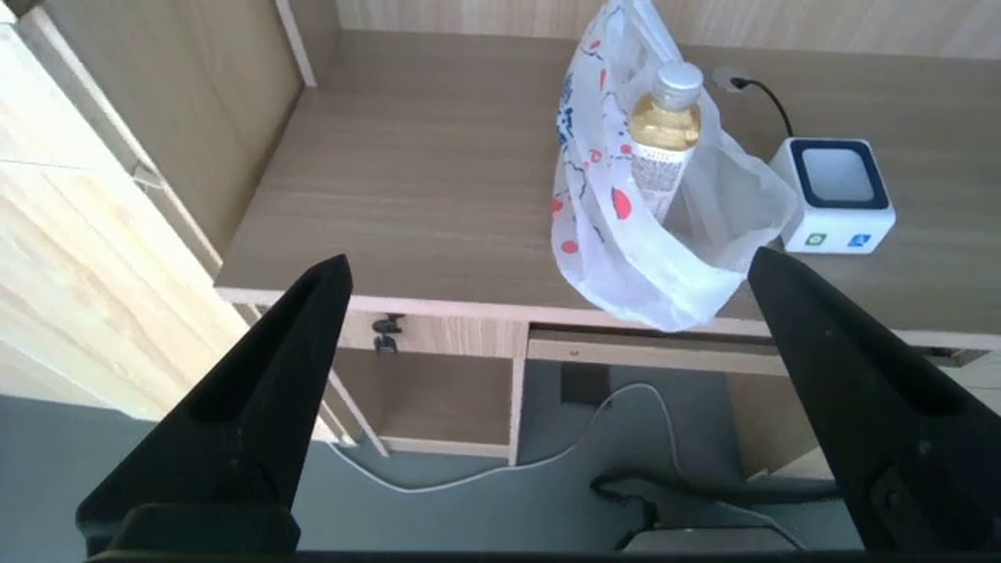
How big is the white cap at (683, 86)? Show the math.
Physical span: about 3.5 cm
Endpoints: (654, 86), (701, 86)
Span in pixels = 701 - 654 = 47 px
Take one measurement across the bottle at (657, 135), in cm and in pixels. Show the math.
Physical span: about 5.5 cm
Endpoints: (629, 123), (691, 150)
Span in pixels = sqrt((691 - 629)^2 + (150 - 123)^2) = 68 px
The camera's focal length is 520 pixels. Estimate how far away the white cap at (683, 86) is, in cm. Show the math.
Distance = focal length * physical span / span in pixels = 520 * 3.5 / 47 = 38.7 cm
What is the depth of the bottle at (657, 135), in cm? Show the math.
Distance = focal length * physical span / span in pixels = 520 * 5.5 / 68 = 42.1 cm
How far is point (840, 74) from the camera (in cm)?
68.6
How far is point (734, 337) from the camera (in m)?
0.574
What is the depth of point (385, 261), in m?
0.506
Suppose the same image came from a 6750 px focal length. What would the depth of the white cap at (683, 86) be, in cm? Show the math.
Distance = focal length * physical span / span in pixels = 6750 * 3.5 / 47 = 502.7 cm
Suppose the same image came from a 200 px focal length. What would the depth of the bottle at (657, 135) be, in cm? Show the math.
Distance = focal length * physical span / span in pixels = 200 * 5.5 / 68 = 16.2 cm
